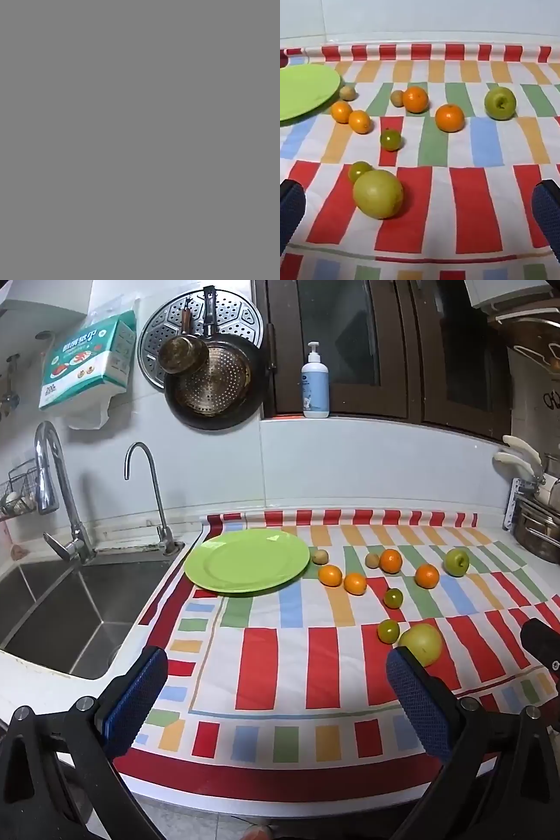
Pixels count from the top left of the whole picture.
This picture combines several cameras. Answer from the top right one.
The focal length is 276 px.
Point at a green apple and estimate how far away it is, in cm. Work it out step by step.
Position in the image: (500, 103)
Edge pixels: (500, 86), (500, 120)
Size in the image = 120 − 86 = 34 px
Actual size ≈ 5.1 cm
Depth = focal length × actual size / size in the image = 276 × 5.1 / 34 = 41.4 cm
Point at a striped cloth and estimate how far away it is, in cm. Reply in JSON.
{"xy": [477, 207], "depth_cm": 27.2}
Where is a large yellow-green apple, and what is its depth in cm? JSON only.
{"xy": [378, 192], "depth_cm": 24.7}
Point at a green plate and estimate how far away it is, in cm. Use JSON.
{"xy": [280, 96], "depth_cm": 48.4}
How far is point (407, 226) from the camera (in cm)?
25.4
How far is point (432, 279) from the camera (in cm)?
20.3
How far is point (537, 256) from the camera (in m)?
0.212
